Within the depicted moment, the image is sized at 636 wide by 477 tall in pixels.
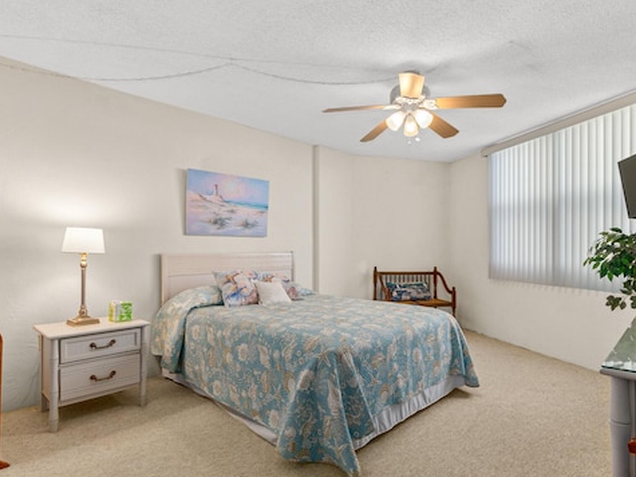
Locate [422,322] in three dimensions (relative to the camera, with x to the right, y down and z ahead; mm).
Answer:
(827, 659, 2915)

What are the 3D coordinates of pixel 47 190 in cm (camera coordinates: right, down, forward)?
(-216, -38, 319)

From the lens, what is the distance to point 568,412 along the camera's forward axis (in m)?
2.74

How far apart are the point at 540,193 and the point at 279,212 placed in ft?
10.4

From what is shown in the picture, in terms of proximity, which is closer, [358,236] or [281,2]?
[281,2]

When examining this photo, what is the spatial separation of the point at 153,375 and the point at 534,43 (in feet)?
13.8

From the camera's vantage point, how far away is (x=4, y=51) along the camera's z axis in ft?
9.56

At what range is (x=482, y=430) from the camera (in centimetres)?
250

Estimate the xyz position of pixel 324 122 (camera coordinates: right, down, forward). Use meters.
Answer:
(0.09, -1.27, 4.23)

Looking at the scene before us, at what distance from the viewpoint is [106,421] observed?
277 cm

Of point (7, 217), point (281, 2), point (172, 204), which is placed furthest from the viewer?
point (172, 204)

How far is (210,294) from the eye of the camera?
142 inches

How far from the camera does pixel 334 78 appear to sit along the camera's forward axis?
10.3ft

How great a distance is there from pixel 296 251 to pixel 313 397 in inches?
113

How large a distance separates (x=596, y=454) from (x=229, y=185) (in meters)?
3.87

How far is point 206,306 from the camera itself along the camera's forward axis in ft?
11.4

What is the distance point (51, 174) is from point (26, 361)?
1.48m

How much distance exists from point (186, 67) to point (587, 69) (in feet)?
10.2

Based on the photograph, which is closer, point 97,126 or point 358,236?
point 97,126

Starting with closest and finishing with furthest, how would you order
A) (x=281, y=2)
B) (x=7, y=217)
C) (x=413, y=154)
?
(x=281, y=2)
(x=7, y=217)
(x=413, y=154)

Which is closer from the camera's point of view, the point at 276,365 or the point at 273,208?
the point at 276,365

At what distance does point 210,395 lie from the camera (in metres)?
3.02

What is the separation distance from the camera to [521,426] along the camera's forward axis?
2536mm
